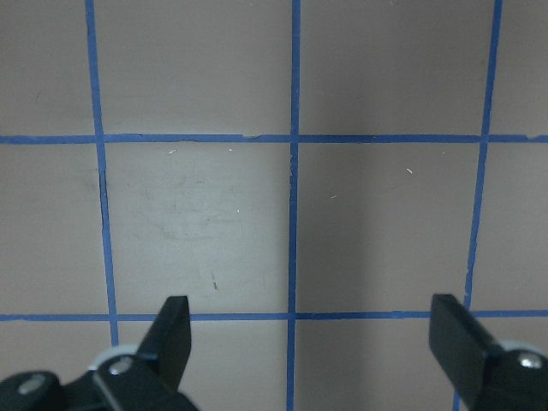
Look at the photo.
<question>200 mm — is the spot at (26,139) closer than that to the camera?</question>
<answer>no</answer>
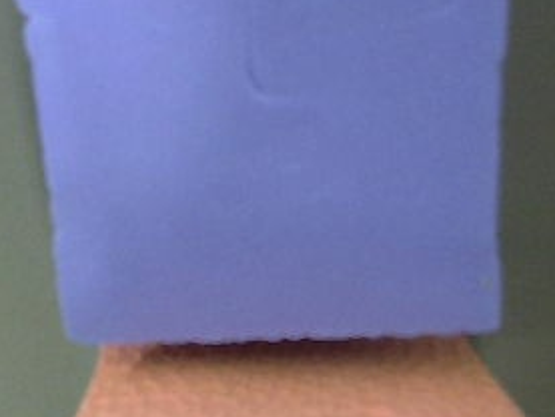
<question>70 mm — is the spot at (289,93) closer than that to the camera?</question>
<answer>no</answer>
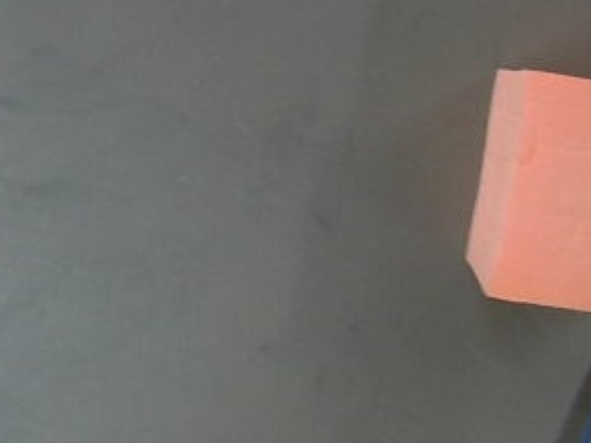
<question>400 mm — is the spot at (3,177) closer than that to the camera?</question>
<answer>yes</answer>
